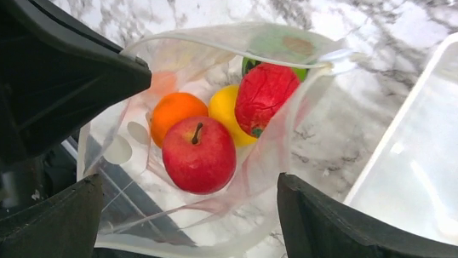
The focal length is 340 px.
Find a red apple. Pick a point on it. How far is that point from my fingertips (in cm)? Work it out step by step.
Where the fingertips would meet: pixel (191, 183), depth ≈ 14.9 cm
Red apple: pixel (198, 150), depth ≈ 30.8 cm
Forward = object depth - fingertip depth = 30.8 - 14.9 = 15.9 cm
Right of the fingertips ≈ 0.1 cm
Down from the fingertips ≈ -1.0 cm
Total distance = √(forward² + right² + down²) = √(15.9² + 0.1² + (-1.0)²) = 15.9 cm
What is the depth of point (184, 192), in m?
0.436
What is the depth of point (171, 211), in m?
0.438
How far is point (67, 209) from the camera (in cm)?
11.0
